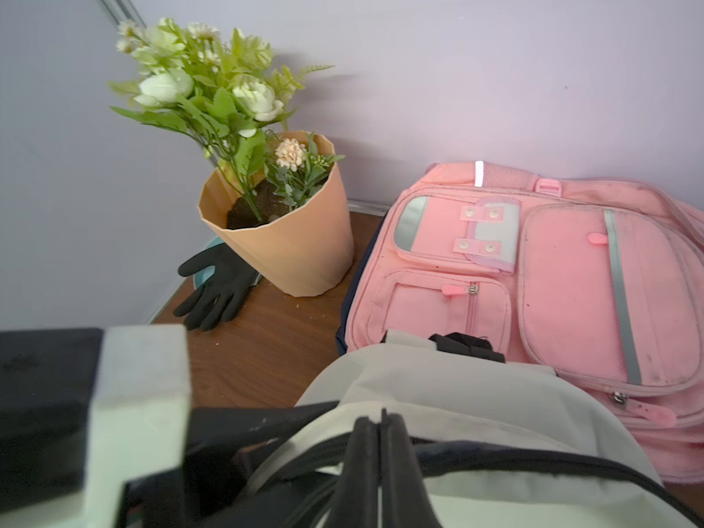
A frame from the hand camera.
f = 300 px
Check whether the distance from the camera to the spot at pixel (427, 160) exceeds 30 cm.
yes
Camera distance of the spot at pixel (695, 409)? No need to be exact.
25 cm
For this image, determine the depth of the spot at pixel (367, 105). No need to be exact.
46 cm
